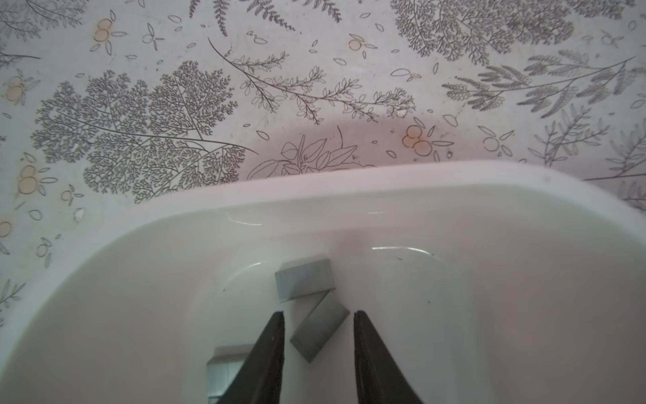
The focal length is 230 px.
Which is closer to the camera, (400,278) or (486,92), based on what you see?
(400,278)

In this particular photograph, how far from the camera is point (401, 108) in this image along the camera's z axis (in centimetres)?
12.9

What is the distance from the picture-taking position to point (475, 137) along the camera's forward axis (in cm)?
12.4

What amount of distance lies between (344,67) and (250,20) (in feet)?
0.223

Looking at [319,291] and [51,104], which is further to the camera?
[51,104]

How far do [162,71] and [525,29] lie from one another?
223 millimetres

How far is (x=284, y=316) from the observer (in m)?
0.106

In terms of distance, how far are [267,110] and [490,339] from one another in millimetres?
152

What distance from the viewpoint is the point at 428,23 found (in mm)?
140

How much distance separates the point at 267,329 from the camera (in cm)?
8.1

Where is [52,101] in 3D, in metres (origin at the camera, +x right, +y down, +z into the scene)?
(-0.163, -0.054, 0.138)

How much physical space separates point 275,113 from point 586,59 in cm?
18.4

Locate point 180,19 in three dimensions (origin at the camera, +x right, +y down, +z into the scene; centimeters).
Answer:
(-9.0, -10.8, 14.7)

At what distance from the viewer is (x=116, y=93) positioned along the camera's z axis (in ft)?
0.451

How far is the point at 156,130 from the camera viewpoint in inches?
5.18

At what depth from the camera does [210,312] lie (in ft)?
0.347

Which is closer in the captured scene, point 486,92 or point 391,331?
point 391,331

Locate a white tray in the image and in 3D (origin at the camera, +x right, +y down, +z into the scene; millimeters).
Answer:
[349,182], at (7, -3, 53)
